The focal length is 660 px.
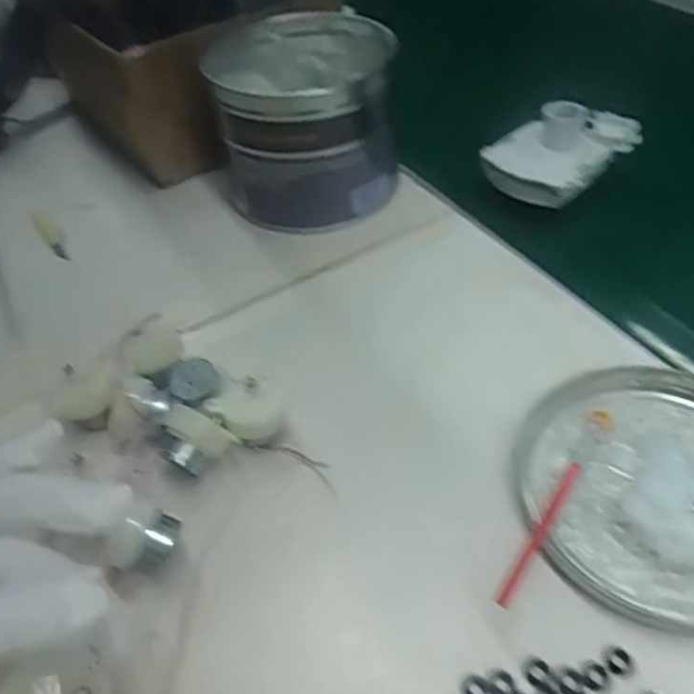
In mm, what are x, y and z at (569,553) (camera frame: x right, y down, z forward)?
(97, 89, 291)

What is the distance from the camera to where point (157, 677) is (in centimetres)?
26.6

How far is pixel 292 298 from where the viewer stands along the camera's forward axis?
1.374ft

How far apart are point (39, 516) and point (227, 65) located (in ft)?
1.25

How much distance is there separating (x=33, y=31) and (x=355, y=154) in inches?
12.26

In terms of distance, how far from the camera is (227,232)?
0.46 metres

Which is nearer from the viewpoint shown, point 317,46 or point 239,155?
point 239,155

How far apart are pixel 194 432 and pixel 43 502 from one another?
10.5cm

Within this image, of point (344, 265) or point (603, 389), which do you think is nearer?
point (603, 389)

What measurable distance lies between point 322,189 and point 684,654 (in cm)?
32.5

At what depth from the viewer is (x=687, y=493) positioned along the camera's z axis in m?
0.31

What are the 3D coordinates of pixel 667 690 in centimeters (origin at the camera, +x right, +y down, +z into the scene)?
(12.0, 12.9, 25.2)

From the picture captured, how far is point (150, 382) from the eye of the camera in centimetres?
33.9

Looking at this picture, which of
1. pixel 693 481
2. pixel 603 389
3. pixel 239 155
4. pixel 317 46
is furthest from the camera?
pixel 317 46

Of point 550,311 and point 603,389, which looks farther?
point 550,311

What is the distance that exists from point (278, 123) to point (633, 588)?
31.1 cm

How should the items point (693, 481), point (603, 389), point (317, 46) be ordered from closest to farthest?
point (693, 481) < point (603, 389) < point (317, 46)

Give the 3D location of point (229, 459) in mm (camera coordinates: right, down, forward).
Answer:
(-58, 56, 330)

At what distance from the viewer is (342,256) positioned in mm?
443

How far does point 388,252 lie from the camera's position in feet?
1.45

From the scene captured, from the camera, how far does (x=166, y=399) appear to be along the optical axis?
33.6cm

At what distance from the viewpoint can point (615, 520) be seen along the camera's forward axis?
299mm

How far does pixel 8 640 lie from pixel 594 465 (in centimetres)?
25.6
